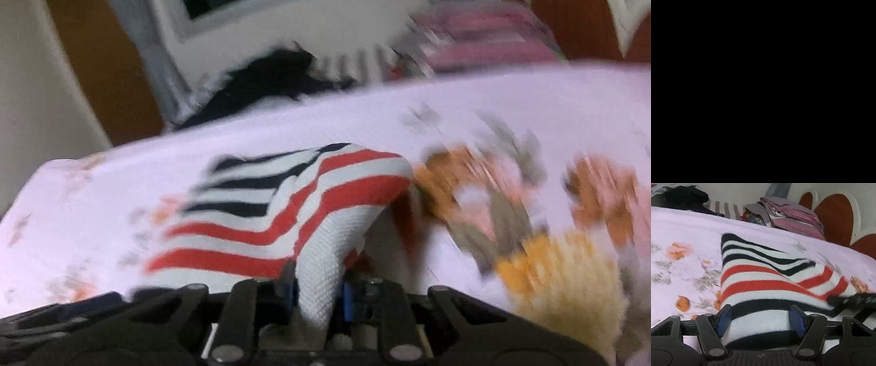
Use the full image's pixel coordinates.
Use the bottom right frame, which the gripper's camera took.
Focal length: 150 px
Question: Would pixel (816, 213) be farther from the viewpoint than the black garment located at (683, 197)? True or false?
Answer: True.

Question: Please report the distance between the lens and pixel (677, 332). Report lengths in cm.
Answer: 7.2 cm.

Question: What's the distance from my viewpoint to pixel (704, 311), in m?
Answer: 0.199 m.

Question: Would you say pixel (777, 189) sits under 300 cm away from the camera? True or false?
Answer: True.

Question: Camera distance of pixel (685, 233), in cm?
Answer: 32.8 cm.

